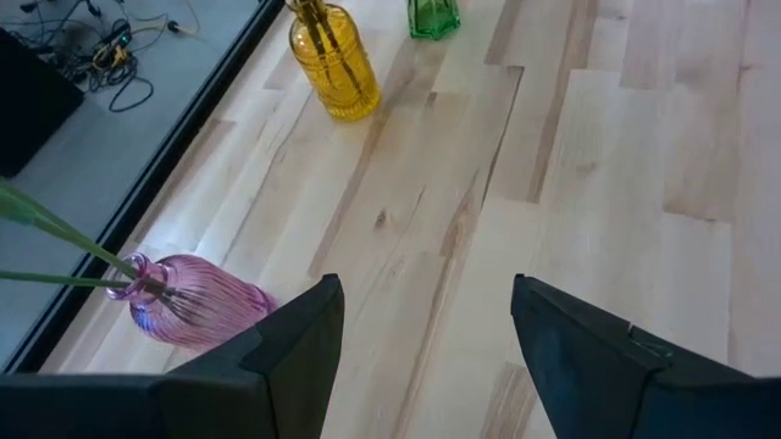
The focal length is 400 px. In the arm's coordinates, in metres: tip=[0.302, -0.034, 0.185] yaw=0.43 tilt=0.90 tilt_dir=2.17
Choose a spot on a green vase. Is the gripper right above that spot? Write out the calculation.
Green vase: pixel (435, 20)
Spot straight below the gripper: (469, 389)
Error right in the picture ≈ 0.001 m
Error up in the picture ≈ 0.375 m
Picture right, in the arm's axes = (cos(yaw), sin(yaw)) = (cos(0.43), sin(0.43)) = (0.909, 0.417)
Picture up, in the arm's axes = (-sin(yaw), cos(yaw)) = (-0.417, 0.909)
Move = error right · picture right + error up · picture up = 0.001 · (0.909, 0.417) + 0.375 · (-0.417, 0.909) = (-0.155, 0.341) m
Goal = tip + move = (0.302, -0.034) + (-0.155, 0.341) = (0.147, 0.307) m
Distance to move = √((-0.155)² + 0.341²) = 0.375 m
Lined up (within 0.02 m)? 0.375 ≥ 0.02, so no
